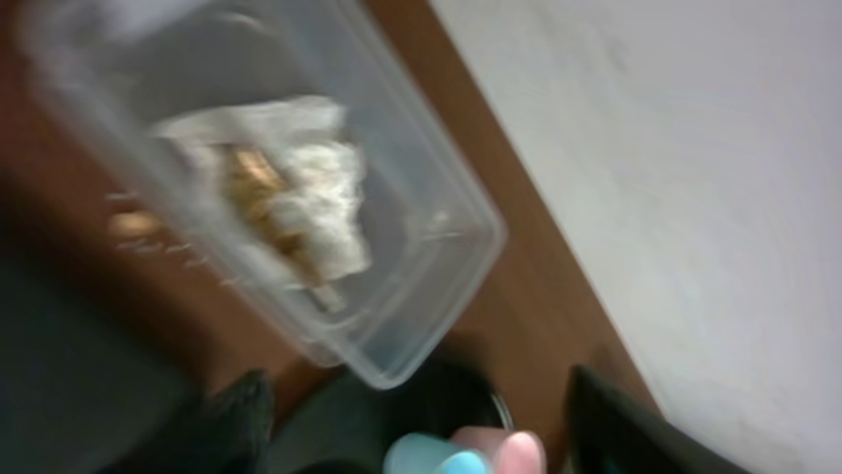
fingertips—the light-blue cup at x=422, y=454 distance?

35.8 centimeters

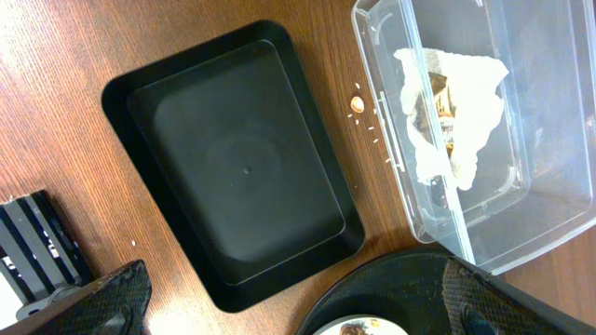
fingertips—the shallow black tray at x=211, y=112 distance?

26.9 centimeters

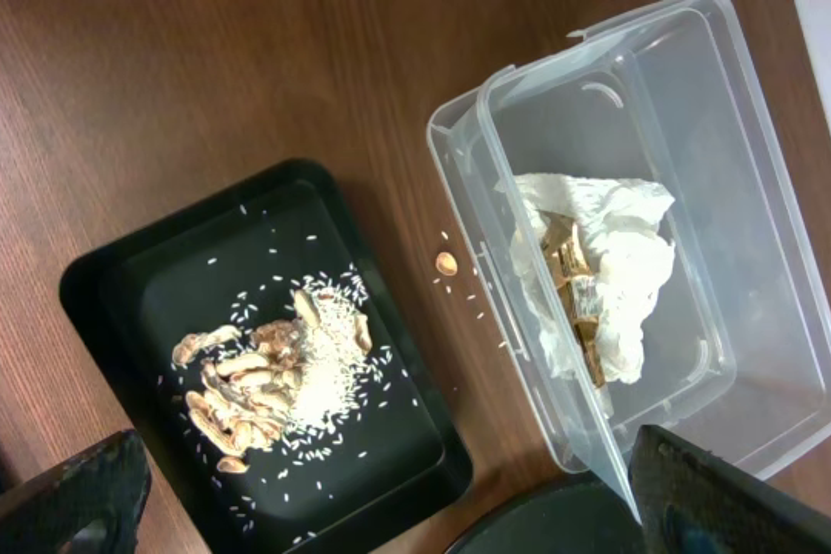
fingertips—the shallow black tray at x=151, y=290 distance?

30.9 centimeters

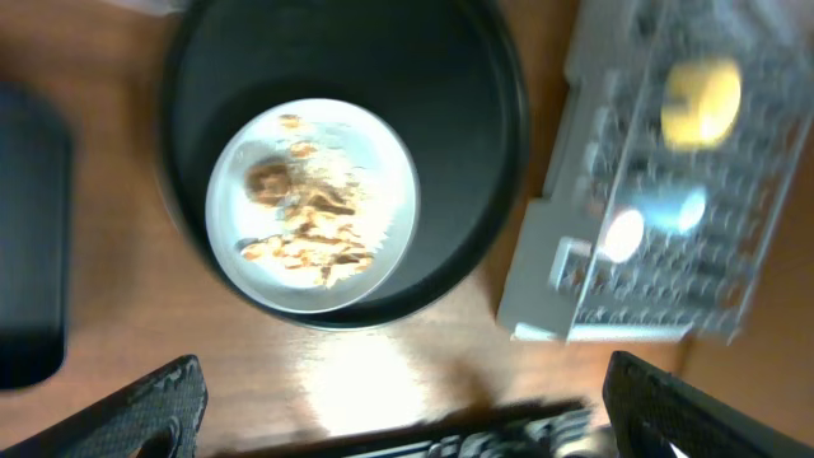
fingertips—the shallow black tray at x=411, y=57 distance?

35.6 centimeters

